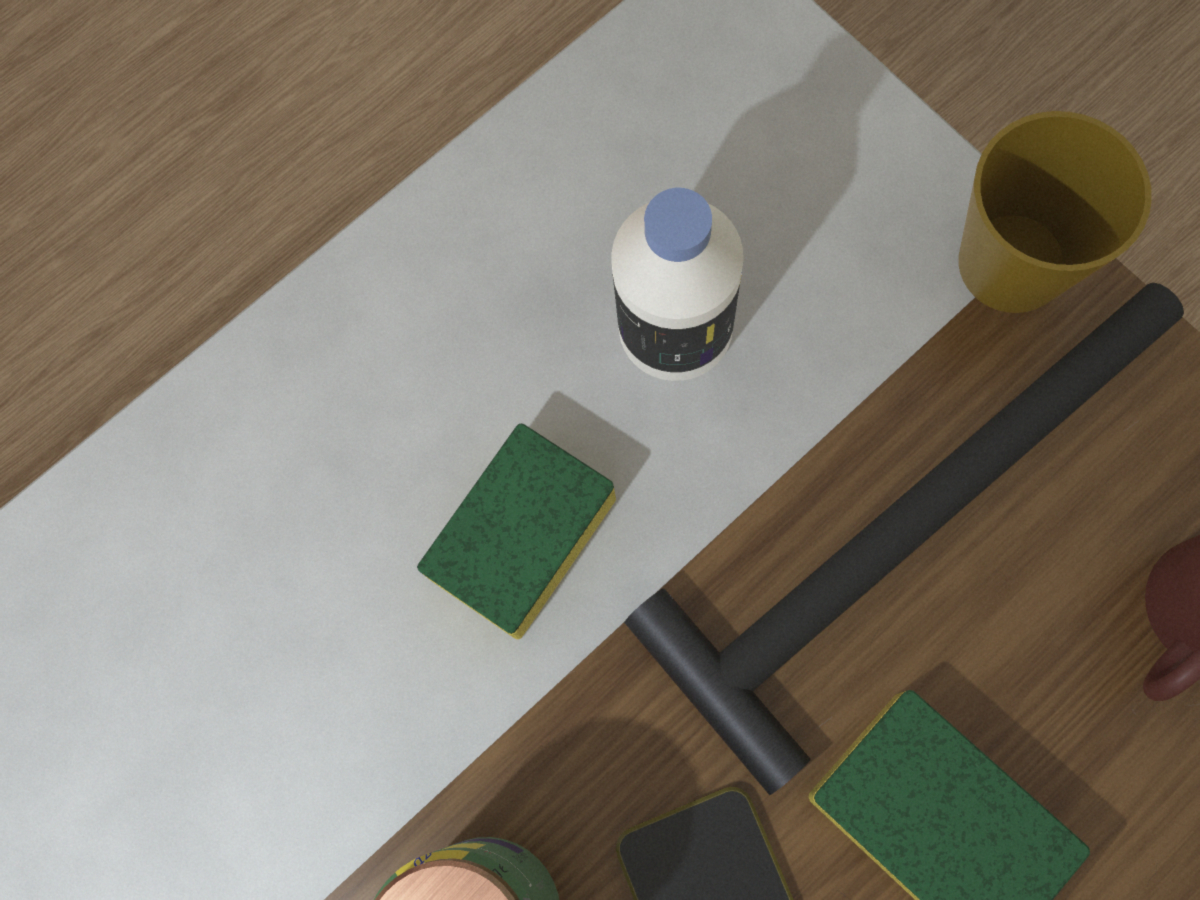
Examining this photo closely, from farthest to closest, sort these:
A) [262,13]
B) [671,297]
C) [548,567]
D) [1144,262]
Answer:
[262,13] → [1144,262] → [548,567] → [671,297]

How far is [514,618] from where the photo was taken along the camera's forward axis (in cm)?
61.7

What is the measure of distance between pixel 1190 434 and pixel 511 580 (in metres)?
0.363

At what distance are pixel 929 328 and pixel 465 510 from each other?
26.9 cm

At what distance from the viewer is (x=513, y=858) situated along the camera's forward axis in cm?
55.9

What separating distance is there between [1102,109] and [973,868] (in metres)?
1.144

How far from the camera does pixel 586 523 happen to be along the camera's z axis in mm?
627

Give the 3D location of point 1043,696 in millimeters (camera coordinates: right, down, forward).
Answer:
(222, 124, 628)

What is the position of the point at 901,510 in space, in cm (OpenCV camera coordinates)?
(15.2, 3.0, 63.1)

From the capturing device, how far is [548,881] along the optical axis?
0.595m

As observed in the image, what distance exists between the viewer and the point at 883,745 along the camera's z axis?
597mm

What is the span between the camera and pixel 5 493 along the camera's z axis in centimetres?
141.9

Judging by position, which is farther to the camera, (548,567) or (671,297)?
(548,567)

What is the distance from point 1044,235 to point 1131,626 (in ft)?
0.702

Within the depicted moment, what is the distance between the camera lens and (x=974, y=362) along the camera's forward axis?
2.207ft

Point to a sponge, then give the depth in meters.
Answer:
(518, 530), 0.627 meters

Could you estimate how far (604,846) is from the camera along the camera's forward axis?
621 millimetres
